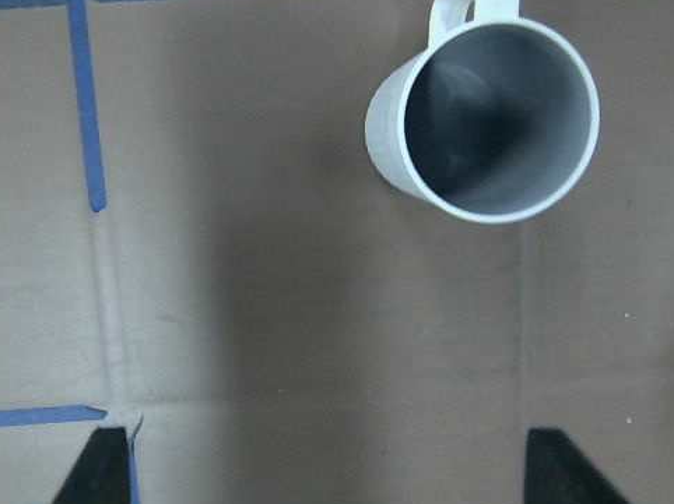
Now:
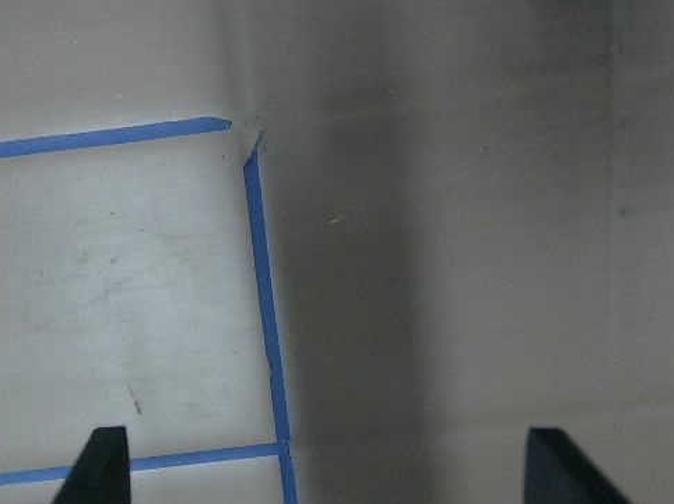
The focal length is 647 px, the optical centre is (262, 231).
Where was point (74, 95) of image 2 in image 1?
out of view
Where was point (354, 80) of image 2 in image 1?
[241, 377]
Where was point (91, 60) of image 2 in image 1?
out of view
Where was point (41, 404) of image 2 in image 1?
out of view
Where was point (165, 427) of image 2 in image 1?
out of view
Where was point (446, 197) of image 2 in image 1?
[339, 501]
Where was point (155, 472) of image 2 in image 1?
out of view
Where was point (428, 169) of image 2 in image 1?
[320, 471]
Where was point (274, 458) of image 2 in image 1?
out of view
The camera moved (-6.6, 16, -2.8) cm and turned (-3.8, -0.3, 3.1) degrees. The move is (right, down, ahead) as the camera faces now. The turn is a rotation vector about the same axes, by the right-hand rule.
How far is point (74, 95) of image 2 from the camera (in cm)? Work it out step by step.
Match in image 1: out of view, so can't triangulate
Estimated depth ≈ 42.0 cm
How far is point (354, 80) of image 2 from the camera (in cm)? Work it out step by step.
Match in image 1: (241, 377)
Lens distortion: small
With the camera's turn undone = (241, 377) rotated by (3.8, 0.3, -3.1) degrees = (251, 333)
Shift in y = 333 - 80 = 253 px
Pixels from centre = 333 - 231 = 102 px
Depth = (focal length × move down - pixels from centre × move ahead) / shift = (647 × 16 - 102 × (-2.8)) / 253 = (10352 - (-285.6)) / 253 = 10637.6 / 253 = 42.0 cm
